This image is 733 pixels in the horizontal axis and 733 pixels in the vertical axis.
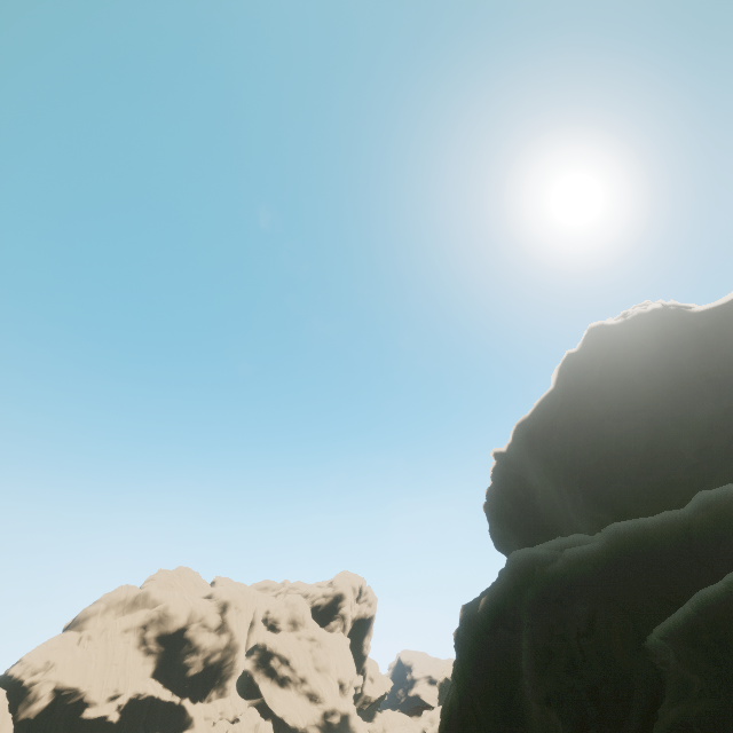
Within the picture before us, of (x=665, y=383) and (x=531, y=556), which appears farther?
(x=665, y=383)

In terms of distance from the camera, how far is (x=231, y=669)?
231 feet

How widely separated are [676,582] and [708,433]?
62.3 feet

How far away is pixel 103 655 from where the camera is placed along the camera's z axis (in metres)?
63.7

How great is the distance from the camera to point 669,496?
100 feet

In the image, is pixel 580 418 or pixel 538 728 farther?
pixel 580 418

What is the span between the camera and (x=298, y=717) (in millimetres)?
75938

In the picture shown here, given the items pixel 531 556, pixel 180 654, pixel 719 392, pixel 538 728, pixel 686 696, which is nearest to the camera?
pixel 686 696

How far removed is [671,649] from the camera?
1535 cm

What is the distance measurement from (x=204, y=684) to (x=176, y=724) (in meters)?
6.32

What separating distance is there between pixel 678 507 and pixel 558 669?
18739mm

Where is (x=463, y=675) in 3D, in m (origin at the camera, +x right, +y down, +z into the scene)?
(6.35, 20.27, 24.06)

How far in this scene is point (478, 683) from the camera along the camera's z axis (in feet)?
74.9

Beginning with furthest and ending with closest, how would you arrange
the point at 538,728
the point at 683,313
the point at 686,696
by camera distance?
the point at 683,313 > the point at 538,728 > the point at 686,696

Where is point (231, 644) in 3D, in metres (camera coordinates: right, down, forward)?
(-26.25, 54.18, 71.50)

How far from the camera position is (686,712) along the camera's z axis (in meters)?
14.0

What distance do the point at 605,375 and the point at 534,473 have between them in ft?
47.4

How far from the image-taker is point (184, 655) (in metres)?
67.9

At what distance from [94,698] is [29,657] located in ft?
44.9

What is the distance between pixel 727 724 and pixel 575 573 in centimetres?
810

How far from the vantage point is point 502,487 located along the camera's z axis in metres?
50.8

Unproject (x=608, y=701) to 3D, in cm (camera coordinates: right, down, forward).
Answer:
(1144, 1582, 1731)

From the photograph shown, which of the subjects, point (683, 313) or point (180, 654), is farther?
point (180, 654)
